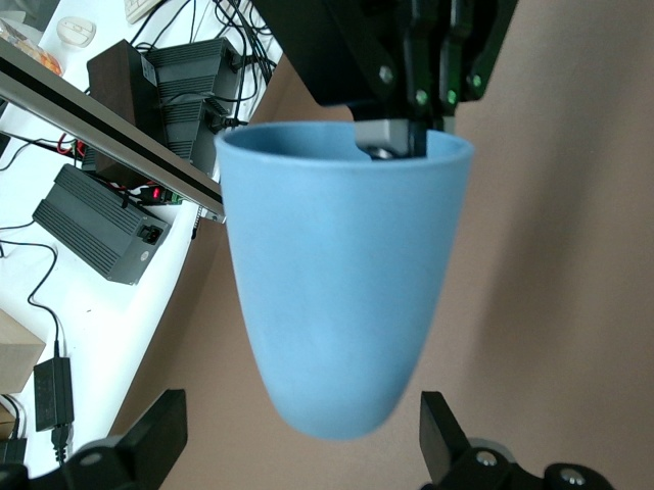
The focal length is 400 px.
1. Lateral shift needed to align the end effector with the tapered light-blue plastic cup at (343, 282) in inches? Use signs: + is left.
-0.6
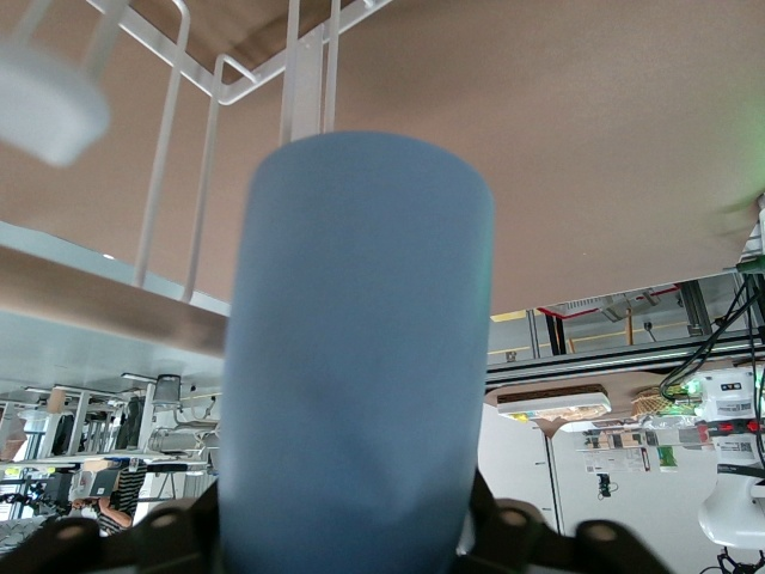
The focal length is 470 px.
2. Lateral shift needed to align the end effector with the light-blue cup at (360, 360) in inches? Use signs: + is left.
-0.2
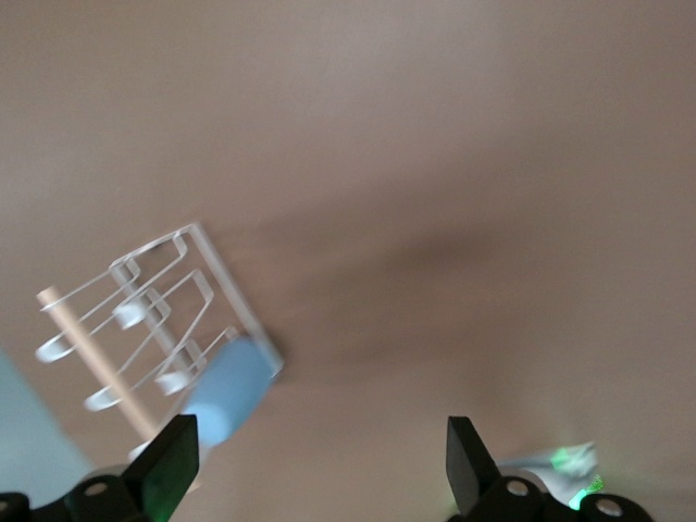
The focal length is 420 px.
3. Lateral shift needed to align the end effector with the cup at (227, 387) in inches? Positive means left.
5.0
